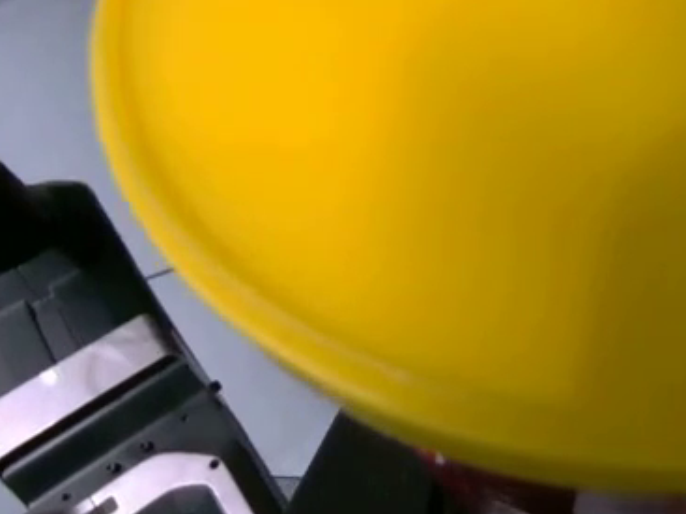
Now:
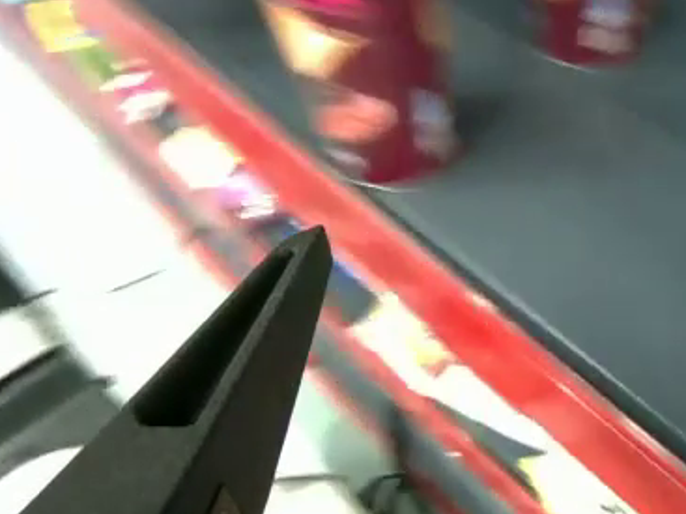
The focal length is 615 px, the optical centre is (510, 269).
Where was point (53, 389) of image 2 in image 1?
[168, 393]
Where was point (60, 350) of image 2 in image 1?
[173, 359]
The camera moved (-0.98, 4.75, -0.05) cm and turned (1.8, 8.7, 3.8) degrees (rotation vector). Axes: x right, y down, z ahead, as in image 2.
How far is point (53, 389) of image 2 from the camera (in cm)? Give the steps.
Same point in image 1: (168, 393)
Lens distortion: small
With the camera's turn undone = (168, 393) rotated by (-1.8, -8.7, -3.8) degrees = (41, 456)
Disparity in y = 456 − 389 = 67 px
Pixels from centre = 456 − 269 = 187 px
Depth = (focal length × move down − pixels from centre × move ahead) ÷ disparity = (615 × 4.75 − 187 × (-0.05)) ÷ 67 = (2921.25 − (-9.35)) ÷ 67 = 2930.6 ÷ 67 = 43.7 cm
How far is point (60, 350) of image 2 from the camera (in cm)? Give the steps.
Same point in image 1: (173, 359)
Lens distortion: small
With the camera's turn undone = (173, 359) rotated by (-1.8, -8.7, -3.8) degrees = (45, 417)
Disparity in y = 417 − 350 = 67 px
Pixels from centre = 417 − 269 = 148 px
Depth = (focal length × move down − pixels from centre × move ahead) ÷ disparity = (615 × 4.75 − 148 × (-0.05)) ÷ 67 = (2921.25 − (-7.4)) ÷ 67 = 2928.65 ÷ 67 = 43.7 cm
